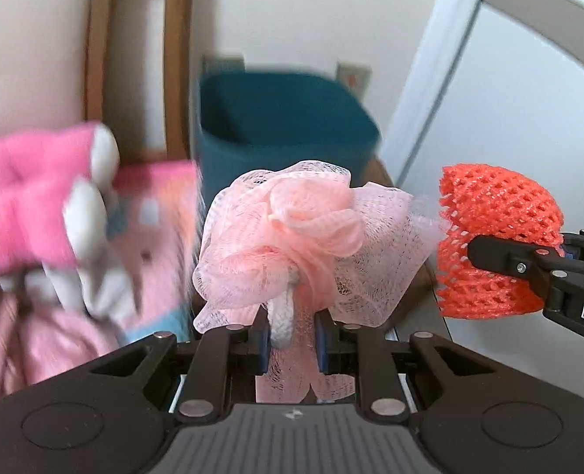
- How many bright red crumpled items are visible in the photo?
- One
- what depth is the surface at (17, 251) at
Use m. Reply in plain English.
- The distance from the camera to the surface at (17, 251) comes out to 0.30 meters.
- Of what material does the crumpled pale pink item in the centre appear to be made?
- Thin, translucent plastic
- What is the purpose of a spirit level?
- It is used to check whether a surface is perfectly horizontal or vertical.
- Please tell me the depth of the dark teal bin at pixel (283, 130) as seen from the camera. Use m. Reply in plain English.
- The distance from the camera to the dark teal bin at pixel (283, 130) is 0.53 meters.
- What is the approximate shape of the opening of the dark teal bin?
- Roughly rectangular
